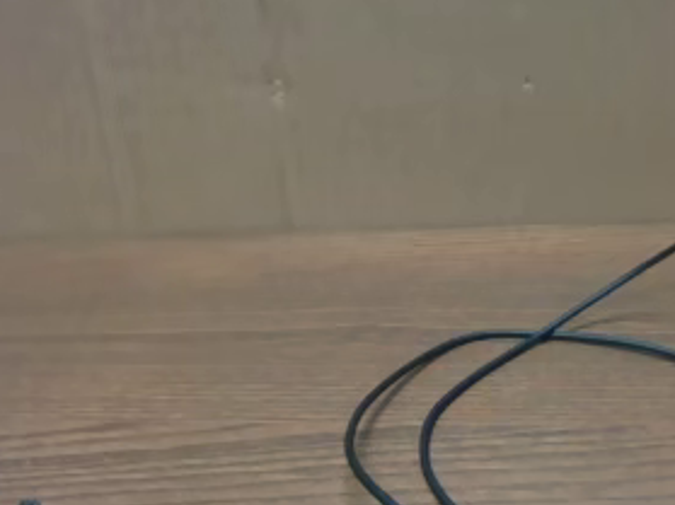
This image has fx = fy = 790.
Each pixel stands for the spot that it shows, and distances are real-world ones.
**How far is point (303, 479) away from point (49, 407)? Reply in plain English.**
A string stretched from point (303, 479) to point (49, 407) would measure 6.7 inches.

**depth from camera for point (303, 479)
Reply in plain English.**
The camera depth at point (303, 479) is 15.0 inches.

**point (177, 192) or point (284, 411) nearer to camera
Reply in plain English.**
Between point (177, 192) and point (284, 411), the lens is nearest to point (284, 411).

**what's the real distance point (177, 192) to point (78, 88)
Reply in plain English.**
In the real scene, point (177, 192) and point (78, 88) are separated by 4.3 inches, point to point.

